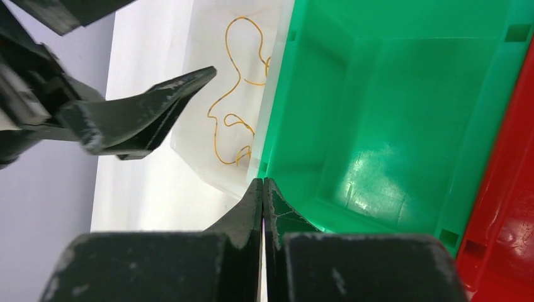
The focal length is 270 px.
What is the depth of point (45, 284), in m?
0.633
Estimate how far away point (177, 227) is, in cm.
40.0
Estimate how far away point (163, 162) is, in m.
0.429
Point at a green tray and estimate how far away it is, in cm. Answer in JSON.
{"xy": [399, 72], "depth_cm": 20.4}
